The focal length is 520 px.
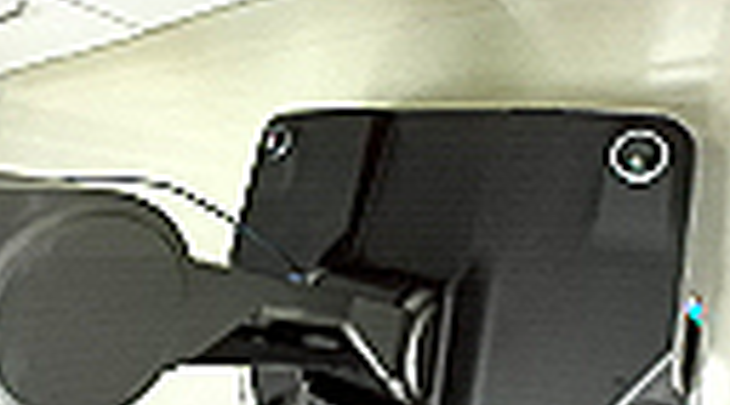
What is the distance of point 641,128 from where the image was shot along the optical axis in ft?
1.723

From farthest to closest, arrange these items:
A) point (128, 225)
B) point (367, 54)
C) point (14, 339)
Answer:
point (367, 54) → point (128, 225) → point (14, 339)

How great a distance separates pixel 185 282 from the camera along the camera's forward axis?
31.9cm

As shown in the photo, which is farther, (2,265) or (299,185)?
(299,185)

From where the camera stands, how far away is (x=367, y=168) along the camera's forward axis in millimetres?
751

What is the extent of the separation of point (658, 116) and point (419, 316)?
1.079ft

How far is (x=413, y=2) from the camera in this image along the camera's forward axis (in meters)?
1.046

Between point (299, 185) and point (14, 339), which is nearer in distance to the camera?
point (14, 339)

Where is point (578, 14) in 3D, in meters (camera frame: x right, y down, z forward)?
(0.364, -0.321, 0.847)

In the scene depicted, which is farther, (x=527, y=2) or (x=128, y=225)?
(x=527, y=2)

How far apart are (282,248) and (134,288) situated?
1.637ft

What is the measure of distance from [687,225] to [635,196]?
55 millimetres

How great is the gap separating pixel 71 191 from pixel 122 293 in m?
0.062

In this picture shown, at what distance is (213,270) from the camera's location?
0.346 m

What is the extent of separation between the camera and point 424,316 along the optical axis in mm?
550

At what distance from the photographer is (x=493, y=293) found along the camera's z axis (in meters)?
0.575

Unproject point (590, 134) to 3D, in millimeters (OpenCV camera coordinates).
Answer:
(250, -76, 555)

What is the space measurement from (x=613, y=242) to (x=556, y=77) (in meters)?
0.426

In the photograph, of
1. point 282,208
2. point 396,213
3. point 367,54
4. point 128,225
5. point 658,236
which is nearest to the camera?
point 128,225

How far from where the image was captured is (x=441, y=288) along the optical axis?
0.639 m

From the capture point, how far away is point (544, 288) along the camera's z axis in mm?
551

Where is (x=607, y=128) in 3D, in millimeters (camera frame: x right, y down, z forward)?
(266, -81, 547)

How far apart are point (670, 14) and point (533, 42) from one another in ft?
0.707
